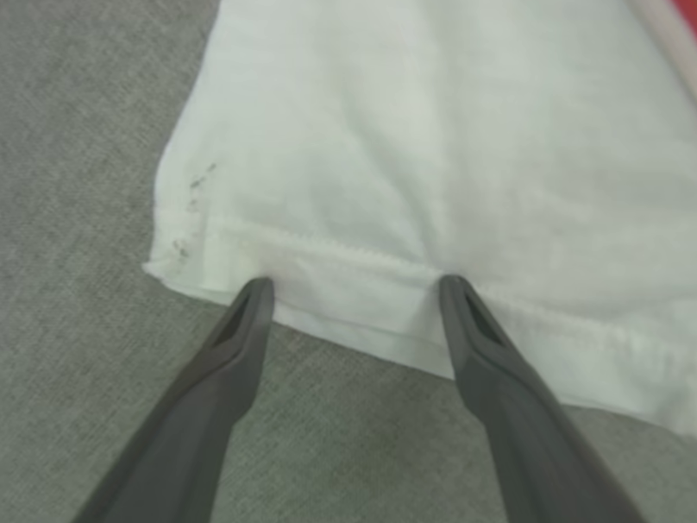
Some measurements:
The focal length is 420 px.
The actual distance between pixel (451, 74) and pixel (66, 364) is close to 0.112 m.
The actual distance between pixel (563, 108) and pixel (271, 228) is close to 0.065 m.
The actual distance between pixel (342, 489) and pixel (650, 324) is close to 0.079 m.
